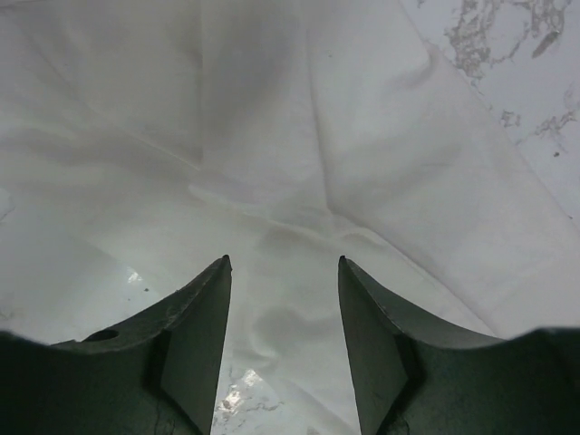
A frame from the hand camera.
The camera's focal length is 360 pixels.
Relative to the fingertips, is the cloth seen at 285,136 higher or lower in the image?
The cloth seen at 285,136 is higher in the image.
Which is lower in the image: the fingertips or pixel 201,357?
In the image, pixel 201,357 appears lower than the fingertips.
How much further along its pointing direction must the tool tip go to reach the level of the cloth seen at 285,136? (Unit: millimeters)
89 mm or so.
